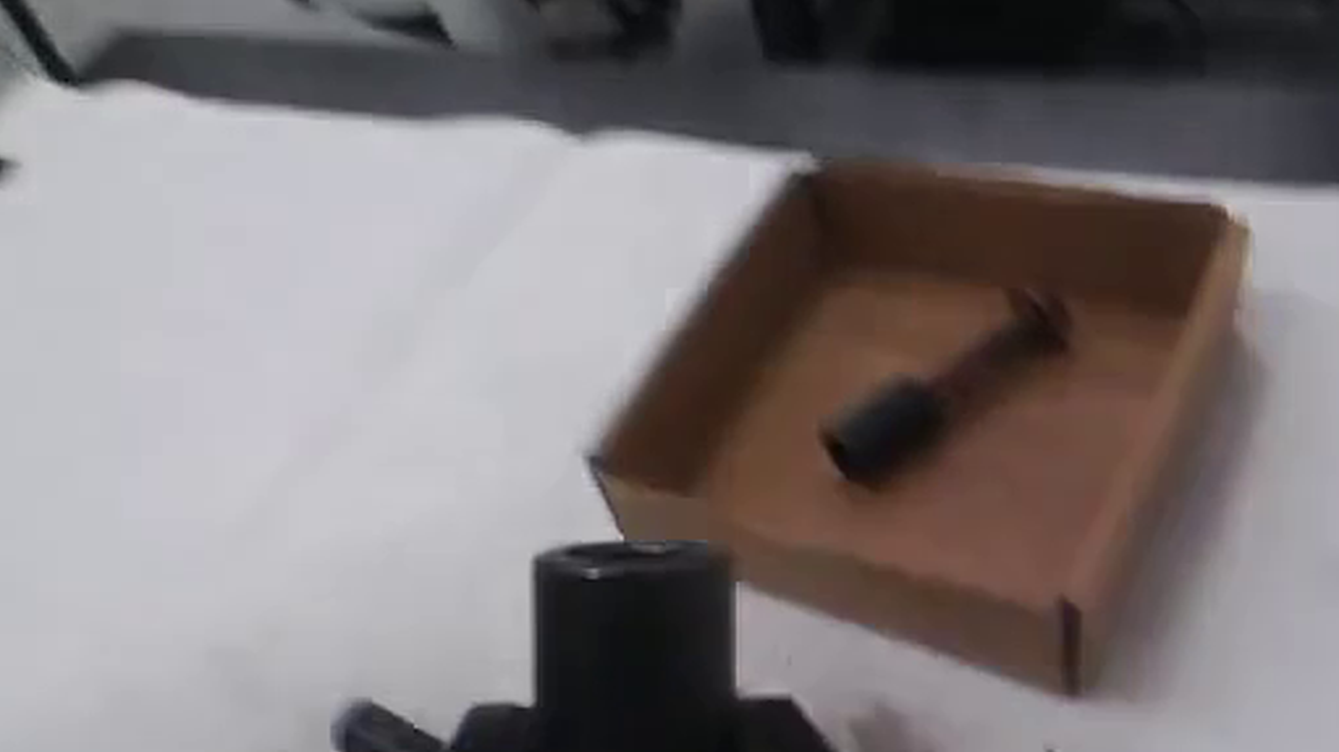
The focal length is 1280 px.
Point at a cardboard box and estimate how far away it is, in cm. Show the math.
Position in the image: (994, 556)
Edges: (702, 297), (1169, 461)
Apparent span = √((1169 - 702)² + (461 - 297)²) = 495 px
Real span ≈ 15.7 cm
Depth = focal length × real span / apparent span = 1280 × 15.7 / 495 = 40.6 cm
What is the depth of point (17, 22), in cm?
205.2
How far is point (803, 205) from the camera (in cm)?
47.1
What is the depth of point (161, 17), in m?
2.74
